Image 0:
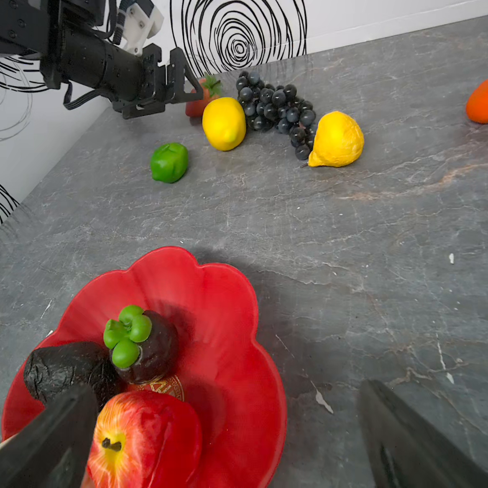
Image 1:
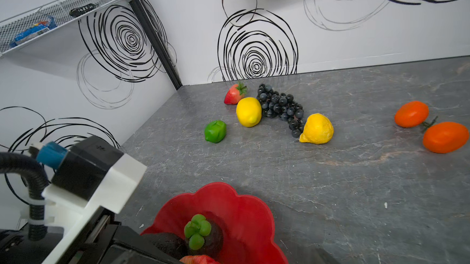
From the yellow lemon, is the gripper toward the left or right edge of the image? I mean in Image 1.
left
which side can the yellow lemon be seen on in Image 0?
right
